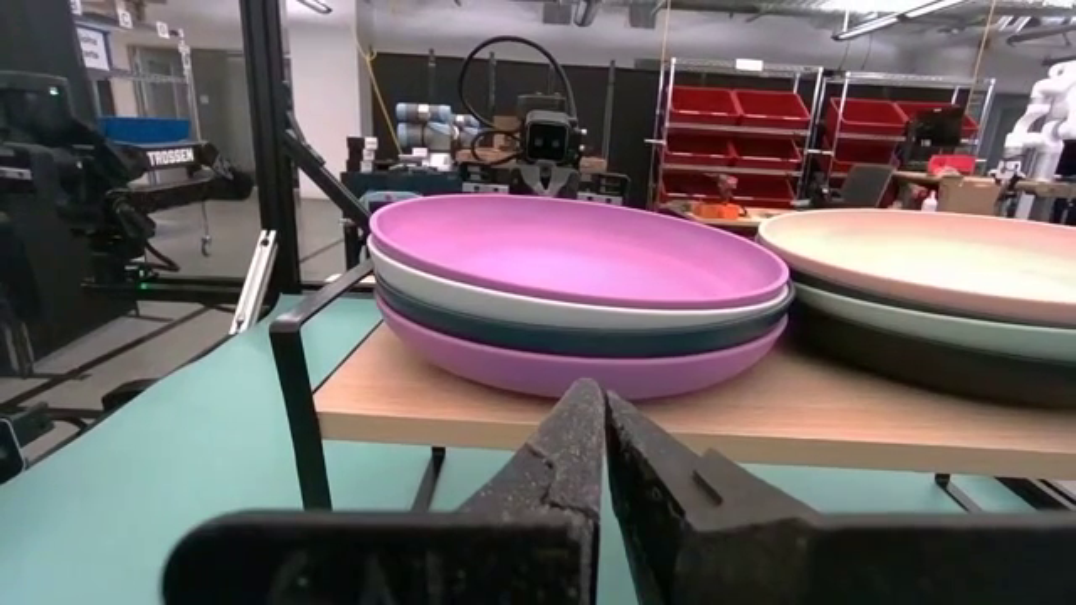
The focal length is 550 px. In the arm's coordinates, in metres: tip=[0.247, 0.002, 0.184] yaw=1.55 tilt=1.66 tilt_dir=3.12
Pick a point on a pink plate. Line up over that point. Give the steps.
Pink plate: at (977, 266)
Spot straight below the gripper: below the image
Gap right in the image ≈ 0.241 m
Gap up in the image ≈ 0.202 m
Image right, in the arm's axes = (cos(yaw), sin(yaw)) = (cos(1.55), sin(1.55)) = (0.021, 1.000)
Image up, in the arm's axes = (-sin(yaw), cos(yaw)) = (-1.000, 0.021)
Move = gap right × image right + gap up × image up = 0.241 × (0.021, 1.000) + 0.202 × (-1.000, 0.021) = (-0.197, 0.245) m
Target = tip + move = (0.247, 0.002) + (-0.197, 0.245) = (0.050, 0.247) m
Distance to move = √((-0.197)² + 0.245²) = 0.314 m
Already lined up (within 0.02 m)? 0.314 ≥ 0.02, so no
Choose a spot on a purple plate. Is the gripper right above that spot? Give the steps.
Purple plate: at (550, 249)
Spot straight below the gripper: below the image
Gap right in the image ≈ -0.003 m
Gap up in the image ≈ 0.213 m
Image right, in the arm's axes = (cos(yaw), sin(yaw)) = (cos(1.55), sin(1.55)) = (0.021, 1.000)
Image up, in the arm's axes = (-sin(yaw), cos(yaw)) = (-1.000, 0.021)
Move = gap right × image right + gap up × image up = -0.003 × (0.021, 1.000) + 0.213 × (-1.000, 0.021) = (-0.213, 0.001) m
Target = tip + move = (0.247, 0.002) + (-0.213, 0.001) = (0.034, 0.003) m
Distance to move = √((-0.213)² + 0.001²) = 0.213 m
Lined up (within 0.02 m)? 0.213 ≥ 0.02, so no
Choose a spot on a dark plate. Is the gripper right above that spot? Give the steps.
Dark plate: at (965, 372)
Spot straight below the gripper: below the image
Gap right in the image ≈ 0.157 m
Gap up in the image ≈ 0.094 m
Image right, in the arm's axes = (cos(yaw), sin(yaw)) = (cos(1.55), sin(1.55)) = (0.021, 1.000)
Image up, in the arm's axes = (-sin(yaw), cos(yaw)) = (-1.000, 0.021)
Move = gap right × image right + gap up × image up = 0.157 × (0.021, 1.000) + 0.094 × (-1.000, 0.021) = (-0.091, 0.159) m
Target = tip + move = (0.247, 0.002) + (-0.091, 0.159) = (0.156, 0.161) m
Distance to move = √((-0.091)² + 0.159²) = 0.183 m
Lined up (within 0.02 m)? 0.183 ≥ 0.02, so no
